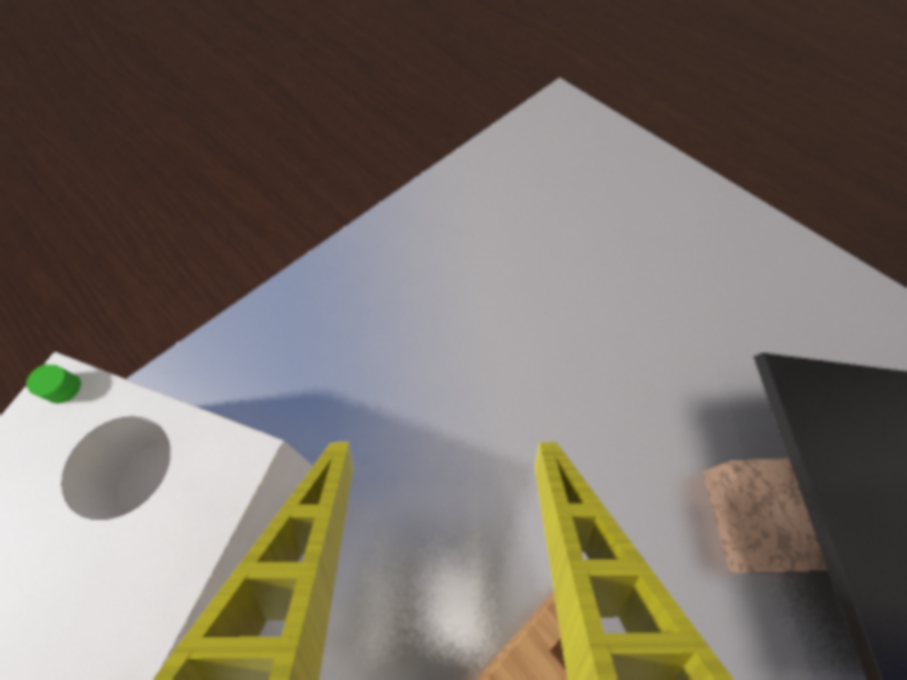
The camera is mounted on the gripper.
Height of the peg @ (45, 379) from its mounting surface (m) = 0.010
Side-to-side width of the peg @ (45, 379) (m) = 0.013
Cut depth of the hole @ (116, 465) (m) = 0.035
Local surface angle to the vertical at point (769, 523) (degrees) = 90
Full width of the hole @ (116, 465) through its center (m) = 0.039
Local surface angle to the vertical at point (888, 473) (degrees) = 74
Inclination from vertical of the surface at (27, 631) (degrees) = 90
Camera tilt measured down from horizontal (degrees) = 63
